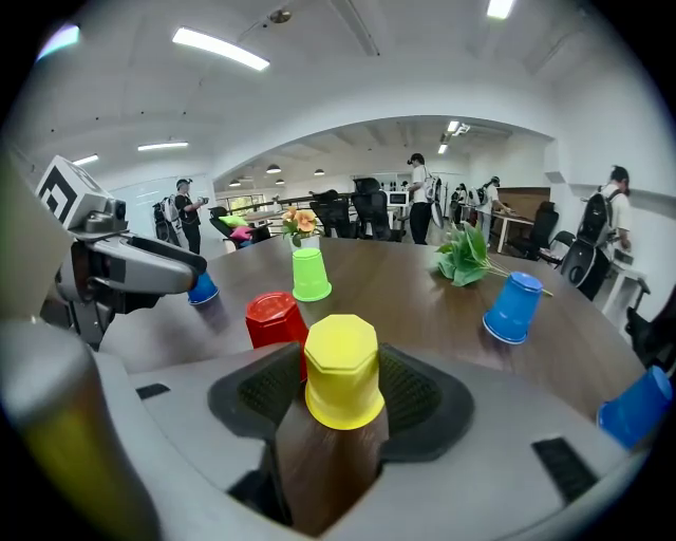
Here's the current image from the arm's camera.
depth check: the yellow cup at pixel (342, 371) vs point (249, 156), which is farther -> Point (249, 156)
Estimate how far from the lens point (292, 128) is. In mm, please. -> 2407 mm
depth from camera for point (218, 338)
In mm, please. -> 191 mm
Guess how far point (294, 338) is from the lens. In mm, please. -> 131 mm
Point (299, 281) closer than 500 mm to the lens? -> Yes
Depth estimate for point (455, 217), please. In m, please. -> 4.401 m
